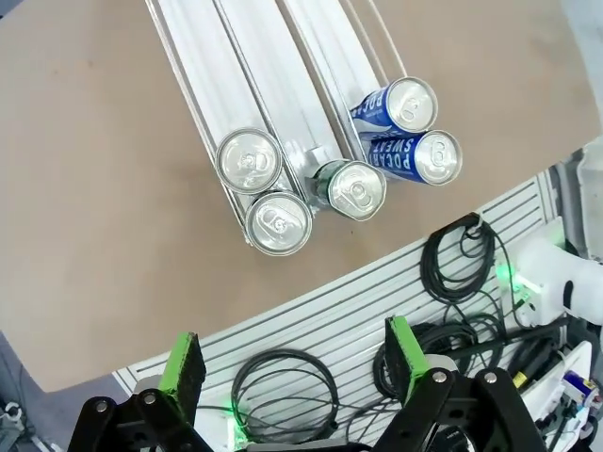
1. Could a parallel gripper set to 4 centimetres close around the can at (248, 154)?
Nope
